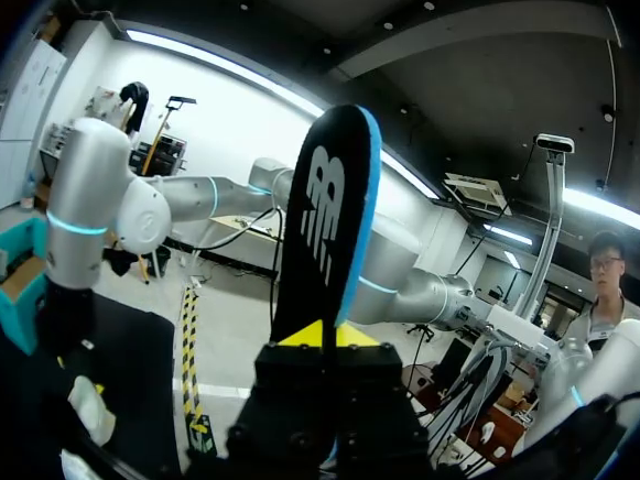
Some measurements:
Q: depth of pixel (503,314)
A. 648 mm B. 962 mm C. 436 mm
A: C
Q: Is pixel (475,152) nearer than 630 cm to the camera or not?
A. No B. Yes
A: B
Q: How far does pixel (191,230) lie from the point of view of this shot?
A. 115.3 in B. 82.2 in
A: A
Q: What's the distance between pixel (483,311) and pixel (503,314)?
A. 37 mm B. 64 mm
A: B
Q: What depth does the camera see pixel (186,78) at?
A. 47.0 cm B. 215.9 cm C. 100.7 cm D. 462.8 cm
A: B
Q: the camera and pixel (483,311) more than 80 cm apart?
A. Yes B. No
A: B
